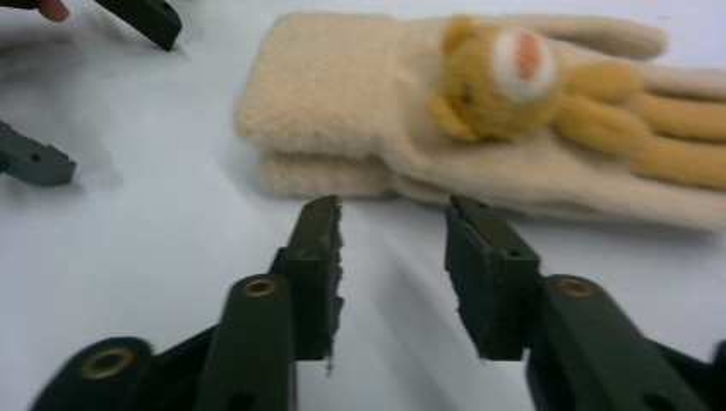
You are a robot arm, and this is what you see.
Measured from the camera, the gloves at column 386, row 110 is 133 mm away.
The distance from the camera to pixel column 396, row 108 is 133 mm.
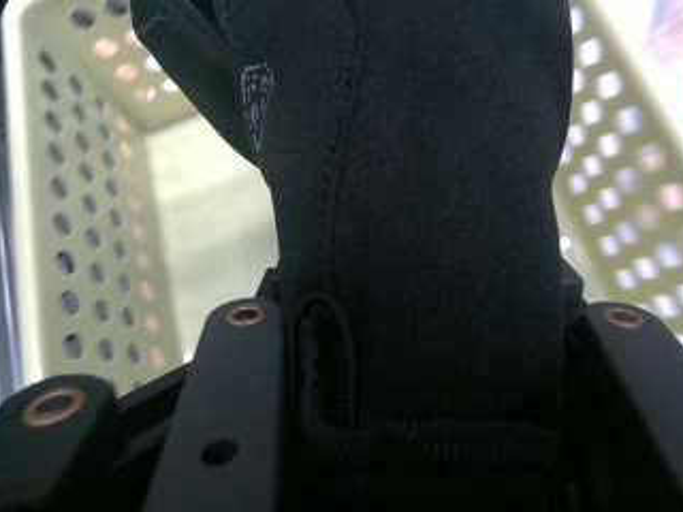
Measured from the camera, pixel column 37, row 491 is 51 mm away.
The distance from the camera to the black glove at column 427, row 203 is 74 mm.
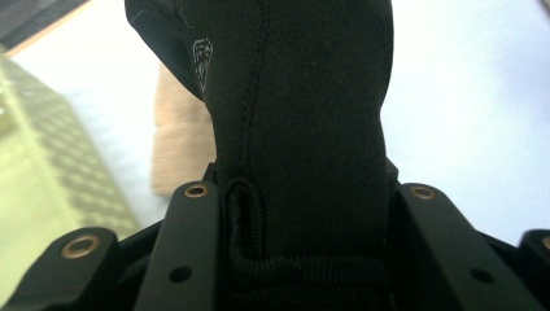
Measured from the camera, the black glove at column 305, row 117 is 74 mm away.
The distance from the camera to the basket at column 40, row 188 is 221 mm.
